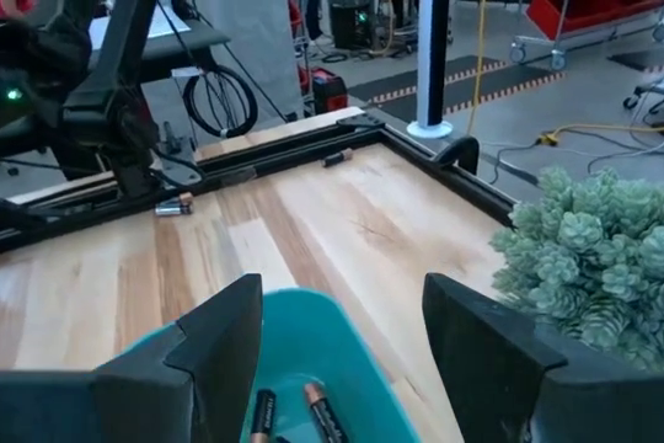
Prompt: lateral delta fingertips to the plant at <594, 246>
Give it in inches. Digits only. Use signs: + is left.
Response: -6

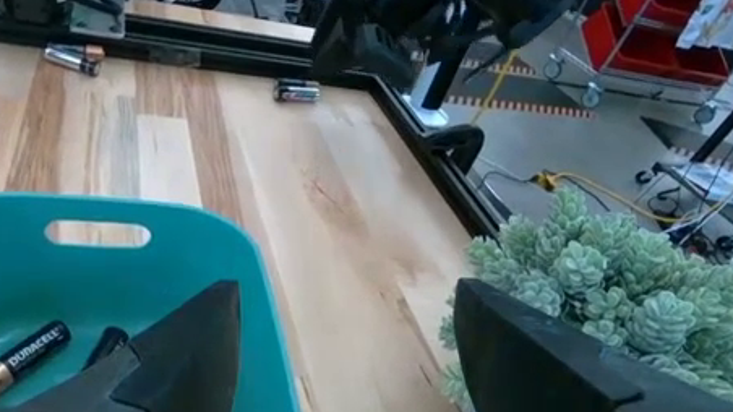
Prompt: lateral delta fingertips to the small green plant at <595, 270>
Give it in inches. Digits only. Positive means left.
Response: -4

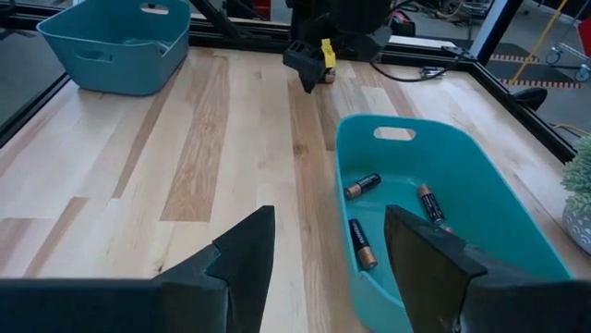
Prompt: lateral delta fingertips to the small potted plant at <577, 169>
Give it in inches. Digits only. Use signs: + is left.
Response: -11

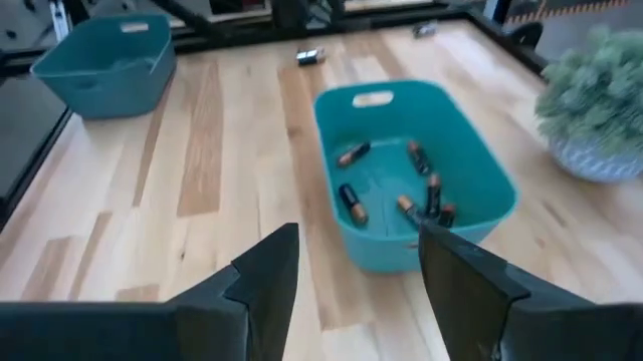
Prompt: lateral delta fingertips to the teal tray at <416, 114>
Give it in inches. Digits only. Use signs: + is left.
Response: -4

